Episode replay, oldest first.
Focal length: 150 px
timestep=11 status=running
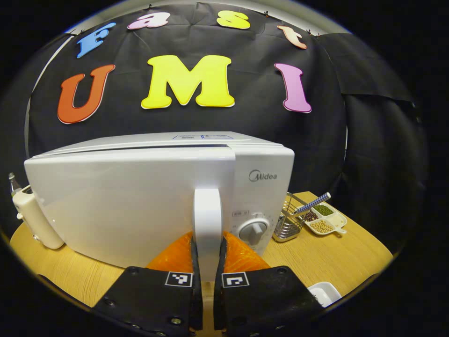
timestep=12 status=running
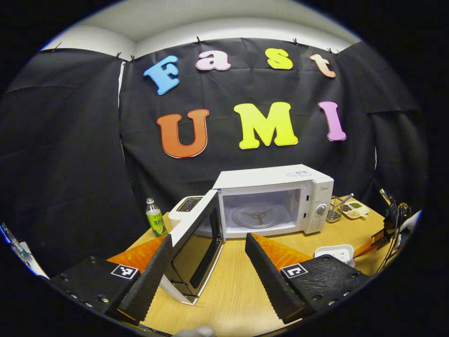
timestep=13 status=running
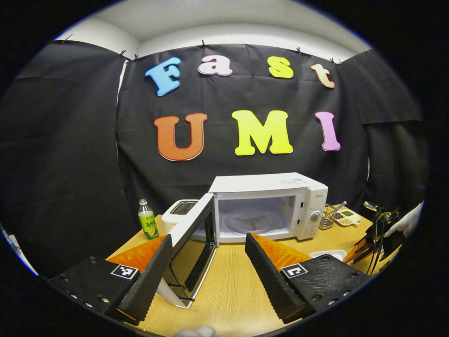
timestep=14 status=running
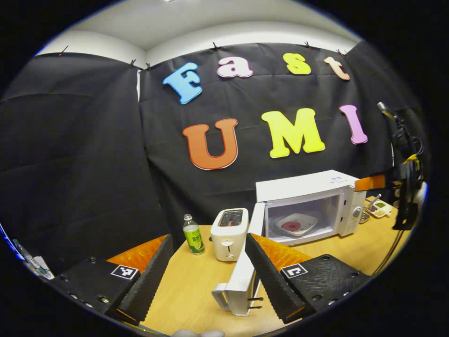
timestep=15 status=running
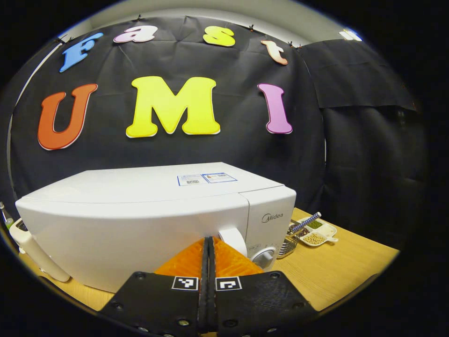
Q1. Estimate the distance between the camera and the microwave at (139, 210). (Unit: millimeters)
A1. approx. 110 mm

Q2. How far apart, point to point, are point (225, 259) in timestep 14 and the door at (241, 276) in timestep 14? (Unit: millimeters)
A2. approx. 304 mm

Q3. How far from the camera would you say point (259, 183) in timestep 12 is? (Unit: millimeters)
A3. approx. 430 mm

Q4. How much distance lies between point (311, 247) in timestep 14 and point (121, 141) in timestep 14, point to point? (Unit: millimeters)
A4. approx. 990 mm

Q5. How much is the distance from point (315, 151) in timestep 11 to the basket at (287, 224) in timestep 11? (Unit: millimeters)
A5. approx. 508 mm

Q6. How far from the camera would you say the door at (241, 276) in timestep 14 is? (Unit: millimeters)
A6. approx. 152 mm

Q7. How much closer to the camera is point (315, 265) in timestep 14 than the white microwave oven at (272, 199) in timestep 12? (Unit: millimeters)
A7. 550 mm

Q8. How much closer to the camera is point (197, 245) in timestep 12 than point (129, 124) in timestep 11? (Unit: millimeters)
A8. 147 mm

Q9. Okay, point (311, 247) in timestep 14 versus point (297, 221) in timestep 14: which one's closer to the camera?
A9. point (311, 247) in timestep 14

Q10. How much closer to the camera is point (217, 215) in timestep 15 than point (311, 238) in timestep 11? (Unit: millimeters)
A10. 154 mm

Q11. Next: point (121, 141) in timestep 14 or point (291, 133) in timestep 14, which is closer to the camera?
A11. point (121, 141) in timestep 14

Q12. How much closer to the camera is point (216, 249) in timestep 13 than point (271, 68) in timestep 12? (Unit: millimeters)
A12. 258 mm

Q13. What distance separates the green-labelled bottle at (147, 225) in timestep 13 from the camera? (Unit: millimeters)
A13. approx. 447 mm

